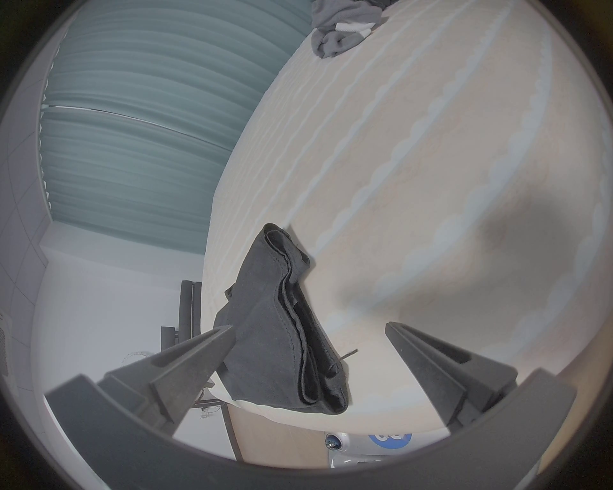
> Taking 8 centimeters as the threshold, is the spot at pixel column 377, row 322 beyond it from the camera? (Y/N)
Y
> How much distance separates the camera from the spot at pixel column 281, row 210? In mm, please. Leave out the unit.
258
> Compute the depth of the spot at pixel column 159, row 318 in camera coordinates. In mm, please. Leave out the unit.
1648
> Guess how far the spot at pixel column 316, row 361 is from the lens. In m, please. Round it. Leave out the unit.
0.14
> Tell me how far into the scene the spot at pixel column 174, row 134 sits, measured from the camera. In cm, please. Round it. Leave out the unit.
103
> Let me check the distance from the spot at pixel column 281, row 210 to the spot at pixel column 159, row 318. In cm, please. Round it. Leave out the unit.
258
